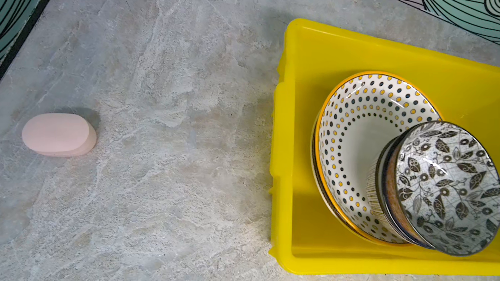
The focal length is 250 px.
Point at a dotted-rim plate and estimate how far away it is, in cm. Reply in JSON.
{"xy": [351, 143], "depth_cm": 31.8}
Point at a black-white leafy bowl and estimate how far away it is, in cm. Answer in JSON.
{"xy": [446, 189], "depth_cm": 27.0}
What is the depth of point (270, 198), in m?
0.31
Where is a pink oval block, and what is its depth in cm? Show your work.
Pixel: (57, 134)
Endpoints: (59, 113), (59, 156)
Size in pixels = 156 - 113 = 43 px
Actual size: about 4.4 cm
Distance = focal length * actual size / size in pixels = 250 * 4.4 / 43 = 25.6 cm
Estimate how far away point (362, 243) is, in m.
0.30
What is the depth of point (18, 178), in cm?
25.7
